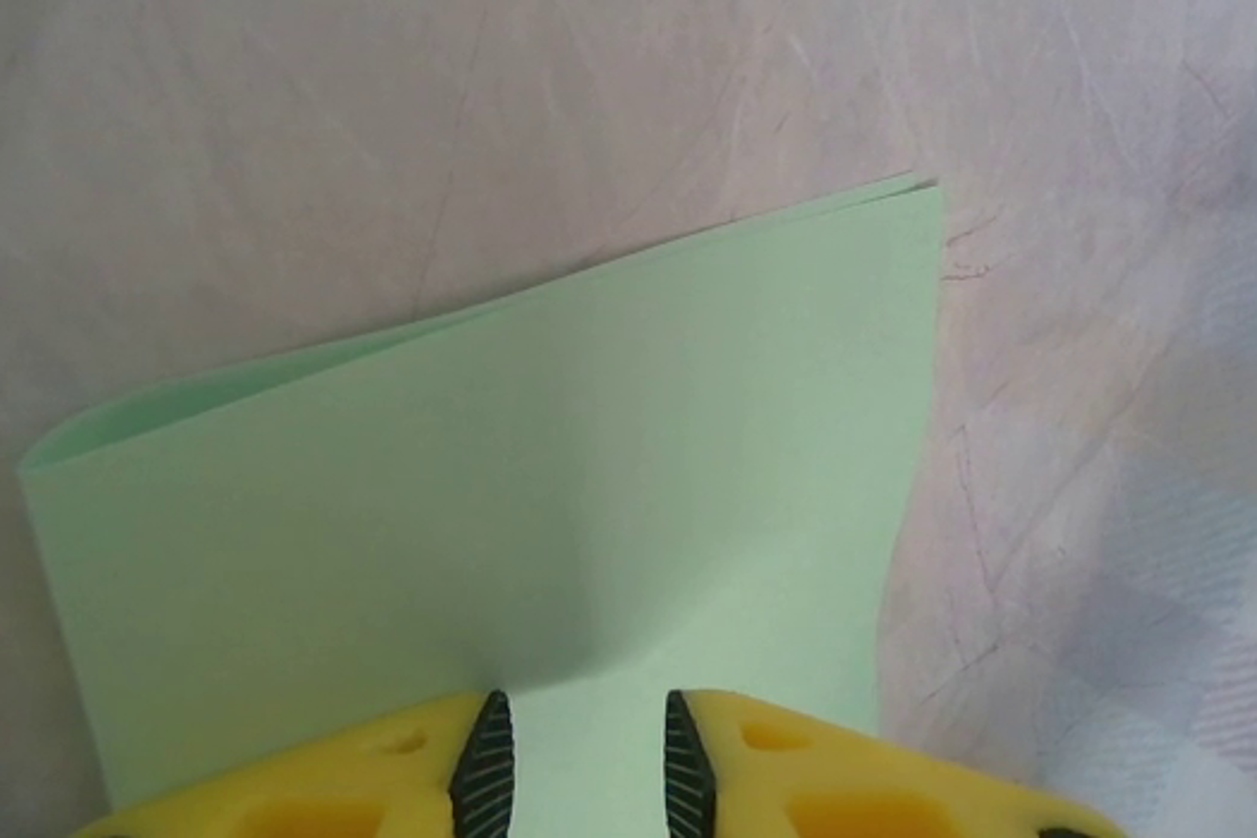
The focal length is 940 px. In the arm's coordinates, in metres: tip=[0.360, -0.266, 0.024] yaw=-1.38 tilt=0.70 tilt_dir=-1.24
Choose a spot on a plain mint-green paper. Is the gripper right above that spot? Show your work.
Plain mint-green paper: at (583, 492)
Spot straight below the gripper: (549, 710)
Offset right in the image ≈ 0.005 m
Offset up in the image ≈ 0.024 m
Image right, in the arm's axes = (cos(yaw), sin(yaw)) = (cos(-1.38), sin(-1.38)) = (0.190, -0.982)
Image up, in the arm's axes = (-sin(yaw), cos(yaw)) = (0.982, 0.190)
Move = offset right * image right + offset up * image up = 0.005 * (0.190, -0.982) + 0.024 * (0.982, 0.190) = (0.025, 0.000) m
Target = tip + move = (0.360, -0.266) + (0.025, 0.000) = (0.385, -0.266) m
Length of the move = sqrt(0.025^2 + 0.000^2) = 0.025 m
Lined up (within 0.02 m)? 0.025 >= 0.02, so no
